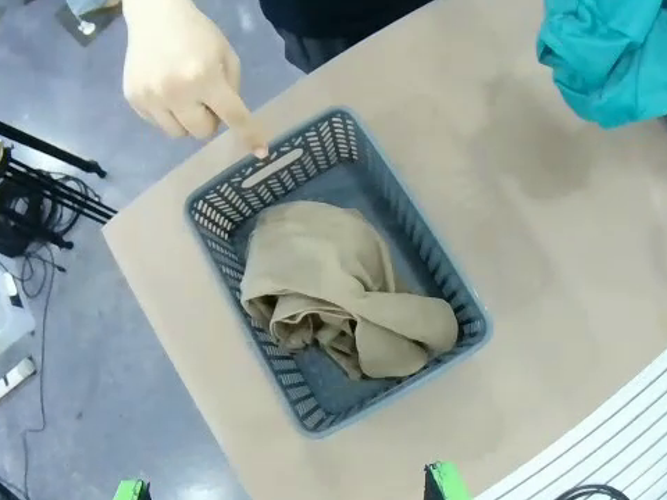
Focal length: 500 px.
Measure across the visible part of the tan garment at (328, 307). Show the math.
Real size ≈ 16.0 cm
Edges: (287, 348), (387, 250)
Size in pixels = √((387 − 287)² + (348 − 250)²) = 140 px
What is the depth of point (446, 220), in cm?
60.4
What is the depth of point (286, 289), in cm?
45.7
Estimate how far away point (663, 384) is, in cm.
62.6
